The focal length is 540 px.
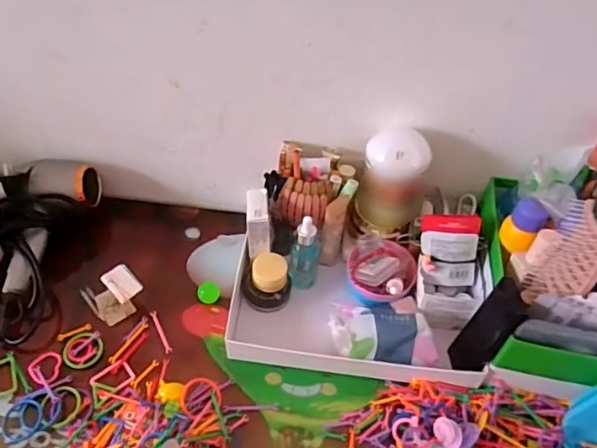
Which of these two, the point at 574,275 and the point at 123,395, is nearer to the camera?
the point at 574,275

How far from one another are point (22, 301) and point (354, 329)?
41.0 cm

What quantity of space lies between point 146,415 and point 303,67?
1.397 ft

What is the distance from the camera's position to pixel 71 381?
621 millimetres

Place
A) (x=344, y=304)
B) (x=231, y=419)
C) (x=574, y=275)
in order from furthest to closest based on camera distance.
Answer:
(x=344, y=304), (x=231, y=419), (x=574, y=275)

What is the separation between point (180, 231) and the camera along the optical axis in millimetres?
785

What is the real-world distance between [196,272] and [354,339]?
23.9 centimetres

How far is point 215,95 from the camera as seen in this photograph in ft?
2.134

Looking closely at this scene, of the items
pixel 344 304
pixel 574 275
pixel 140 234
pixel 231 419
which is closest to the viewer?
pixel 574 275

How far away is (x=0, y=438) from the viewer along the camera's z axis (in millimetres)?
578

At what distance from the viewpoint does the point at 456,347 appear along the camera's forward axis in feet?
2.156

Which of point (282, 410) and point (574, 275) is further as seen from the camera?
point (282, 410)

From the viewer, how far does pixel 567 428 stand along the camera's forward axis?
611mm

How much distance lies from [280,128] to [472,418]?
1.308 ft

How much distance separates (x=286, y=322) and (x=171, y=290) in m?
0.161

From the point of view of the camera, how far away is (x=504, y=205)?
0.687 metres

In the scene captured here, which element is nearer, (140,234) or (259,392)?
(259,392)

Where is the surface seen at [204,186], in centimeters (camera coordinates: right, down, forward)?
(-13.9, -5.5, 79.1)

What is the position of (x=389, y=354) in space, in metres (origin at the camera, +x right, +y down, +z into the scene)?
(0.104, 0.151, 0.635)

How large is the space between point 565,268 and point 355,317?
0.226 meters

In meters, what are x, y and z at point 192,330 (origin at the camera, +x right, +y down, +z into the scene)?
(-0.134, 0.134, 0.678)

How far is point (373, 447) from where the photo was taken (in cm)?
59.7

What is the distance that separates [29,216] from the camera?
2.360 ft
